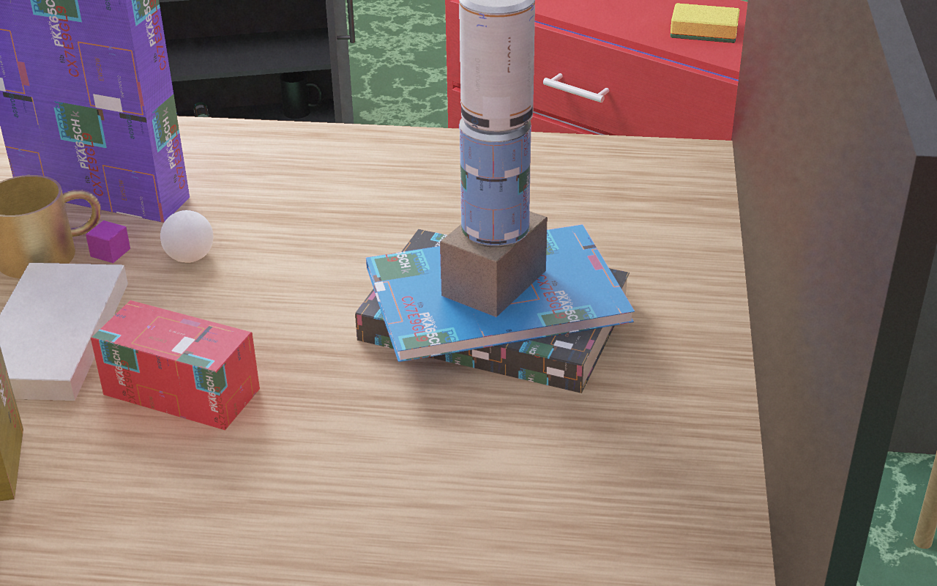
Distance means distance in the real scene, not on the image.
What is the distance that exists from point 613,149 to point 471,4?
1.781 feet

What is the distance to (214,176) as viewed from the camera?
1605 millimetres

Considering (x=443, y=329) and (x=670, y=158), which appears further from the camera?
(x=670, y=158)

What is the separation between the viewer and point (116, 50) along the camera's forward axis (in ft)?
4.609

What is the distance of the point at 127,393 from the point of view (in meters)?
1.262

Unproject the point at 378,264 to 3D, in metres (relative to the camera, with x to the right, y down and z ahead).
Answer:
(-0.092, -0.029, 1.367)

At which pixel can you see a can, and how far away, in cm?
(497, 64), 115.8 cm

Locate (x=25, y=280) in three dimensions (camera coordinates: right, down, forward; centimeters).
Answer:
(-46.3, -1.3, 139.0)

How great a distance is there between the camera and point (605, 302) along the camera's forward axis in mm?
1309

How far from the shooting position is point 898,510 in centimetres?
212.8

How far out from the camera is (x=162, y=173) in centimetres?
149.8

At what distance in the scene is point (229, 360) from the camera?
121.3 centimetres

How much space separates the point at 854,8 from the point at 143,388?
0.728 m

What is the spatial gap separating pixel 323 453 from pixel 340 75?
5.081 ft

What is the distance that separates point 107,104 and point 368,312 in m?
0.391

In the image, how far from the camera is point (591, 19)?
6.841 feet

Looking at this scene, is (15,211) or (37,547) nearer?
(37,547)

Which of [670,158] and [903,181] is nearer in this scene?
[903,181]
